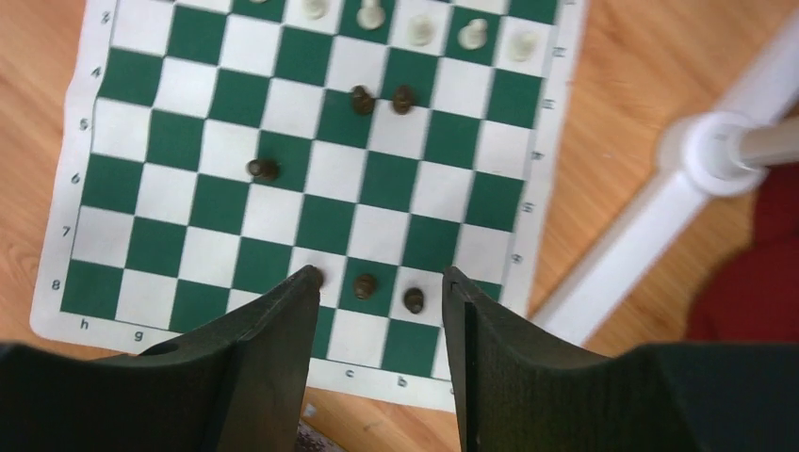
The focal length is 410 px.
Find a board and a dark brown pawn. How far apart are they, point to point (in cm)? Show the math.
Board: pixel (215, 80), depth ≈ 27.4 cm
Dark brown pawn: pixel (362, 98), depth ≈ 25.4 cm
Difference across the image ≈ 10.4 cm
Depth difference = 27.4 − 25.4 = 2.0 cm
Total distance = √(difference across the image² + depth difference²) = √(10.4² + 2.0²) = 10.6 cm
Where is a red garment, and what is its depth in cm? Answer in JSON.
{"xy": [744, 310], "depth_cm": 25.1}
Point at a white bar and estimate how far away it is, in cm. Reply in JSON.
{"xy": [670, 201], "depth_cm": 26.6}
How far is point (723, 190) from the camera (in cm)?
26.0
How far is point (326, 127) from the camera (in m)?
0.277
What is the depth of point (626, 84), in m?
0.285
